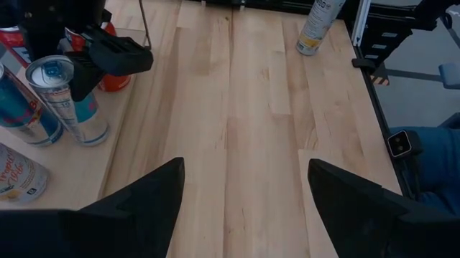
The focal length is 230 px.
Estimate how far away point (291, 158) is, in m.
0.445
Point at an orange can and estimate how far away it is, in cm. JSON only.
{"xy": [112, 83], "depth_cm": 40.1}
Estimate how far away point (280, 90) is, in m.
0.526
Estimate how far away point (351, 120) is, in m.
0.510
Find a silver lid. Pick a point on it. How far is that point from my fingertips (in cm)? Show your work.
Where the fingertips would meet: at (253, 171), depth ≈ 11.0 cm
Silver lid: at (50, 71), depth ≈ 25.9 cm
Ahead = object depth - fingertip depth = 25.9 - 11.0 = 14.9 cm
Right of the fingertips ≈ -21.4 cm
Down from the fingertips ≈ -8.7 cm
Straight-line distance = √(ahead² + right² + down²) = √(14.9² + (-21.4)² + (-8.7)²) = 27.5 cm
